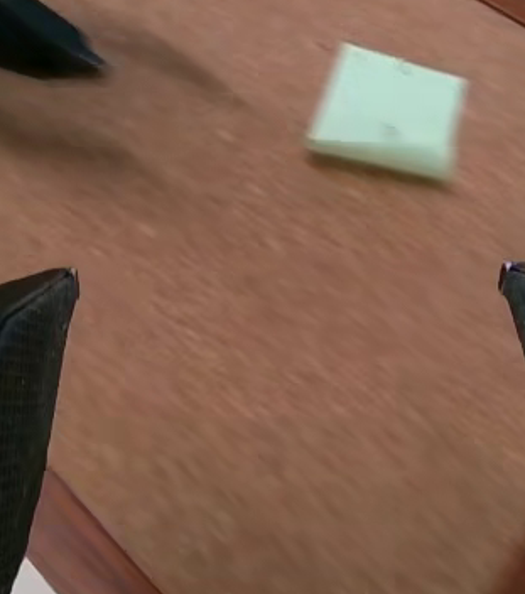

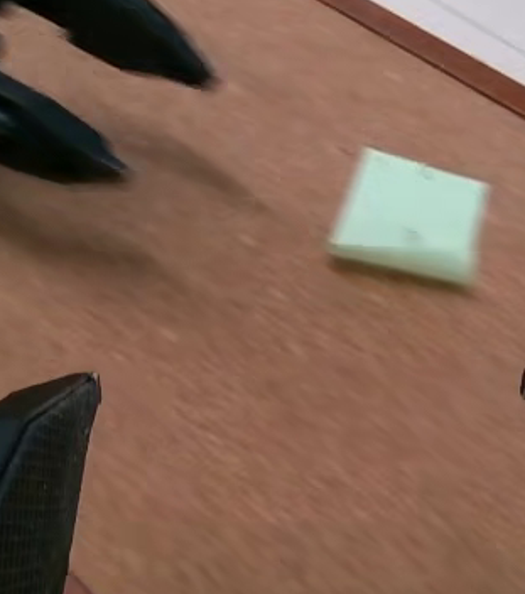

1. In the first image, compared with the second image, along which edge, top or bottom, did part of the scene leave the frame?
top
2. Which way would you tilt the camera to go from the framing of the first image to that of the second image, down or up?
up
